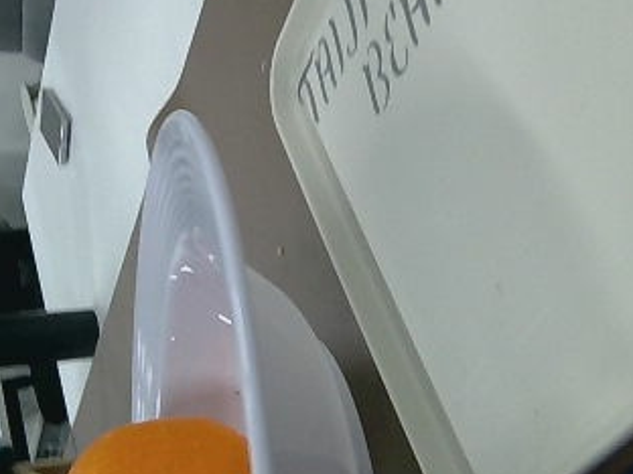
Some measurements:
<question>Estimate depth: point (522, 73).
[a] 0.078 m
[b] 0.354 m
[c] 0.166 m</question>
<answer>b</answer>
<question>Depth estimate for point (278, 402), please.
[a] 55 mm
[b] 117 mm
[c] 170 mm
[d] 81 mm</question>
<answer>c</answer>
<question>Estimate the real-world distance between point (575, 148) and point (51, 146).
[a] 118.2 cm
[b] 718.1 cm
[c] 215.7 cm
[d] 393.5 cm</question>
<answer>a</answer>
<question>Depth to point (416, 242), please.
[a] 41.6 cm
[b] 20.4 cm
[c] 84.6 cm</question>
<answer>a</answer>
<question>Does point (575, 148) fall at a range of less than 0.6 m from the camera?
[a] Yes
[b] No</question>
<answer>a</answer>
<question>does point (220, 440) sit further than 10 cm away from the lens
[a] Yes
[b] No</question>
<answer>a</answer>
